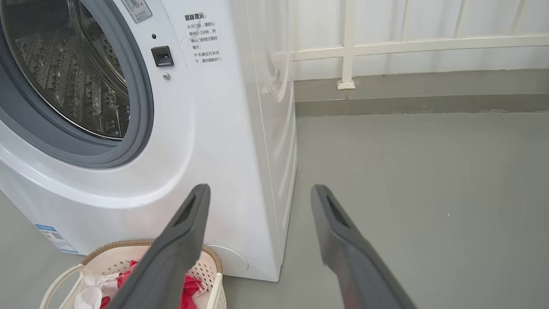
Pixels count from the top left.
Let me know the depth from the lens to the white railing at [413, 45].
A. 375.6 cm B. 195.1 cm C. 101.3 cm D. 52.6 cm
C

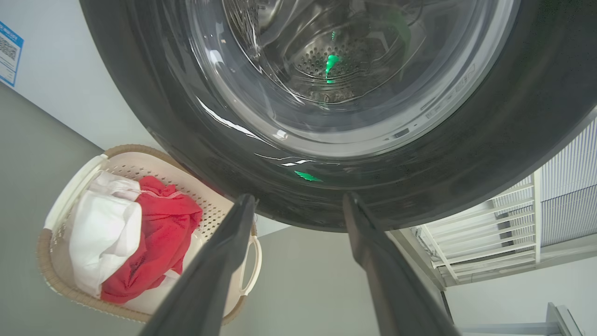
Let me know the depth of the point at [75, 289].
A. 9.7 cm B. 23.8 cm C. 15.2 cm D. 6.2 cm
B

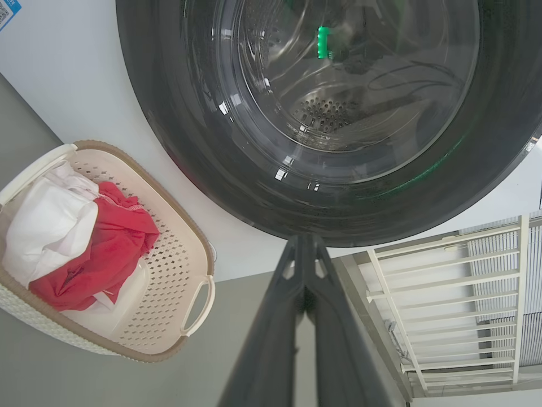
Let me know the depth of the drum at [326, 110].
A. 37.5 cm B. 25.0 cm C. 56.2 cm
A

